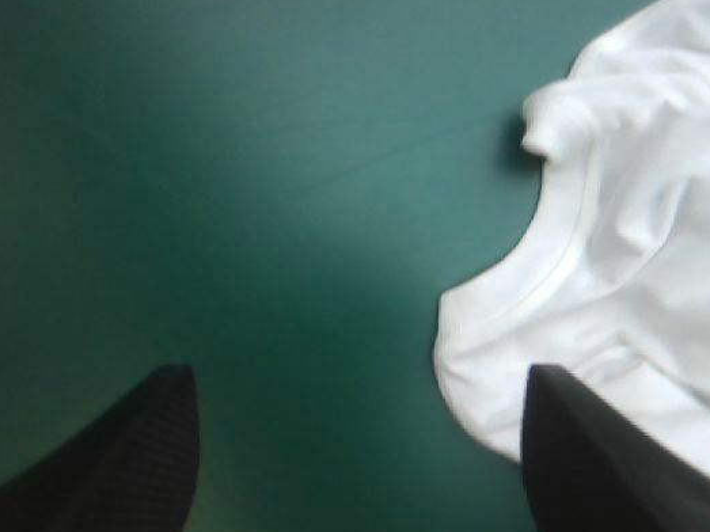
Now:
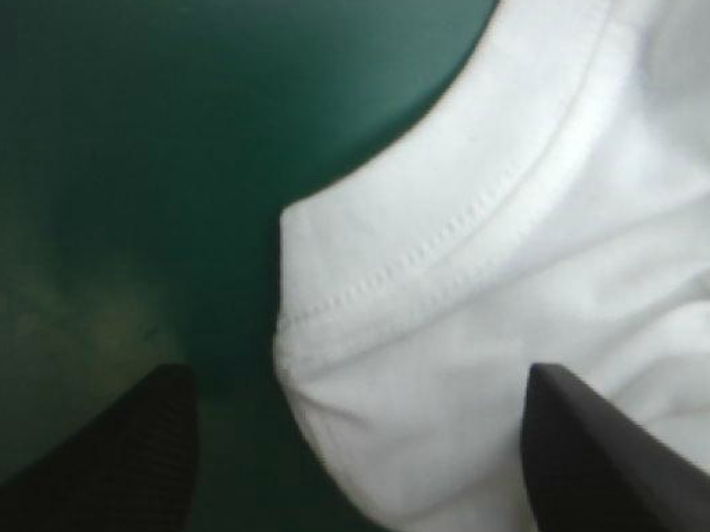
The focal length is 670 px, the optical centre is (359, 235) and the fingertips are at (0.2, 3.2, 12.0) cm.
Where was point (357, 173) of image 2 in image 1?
[472, 279]
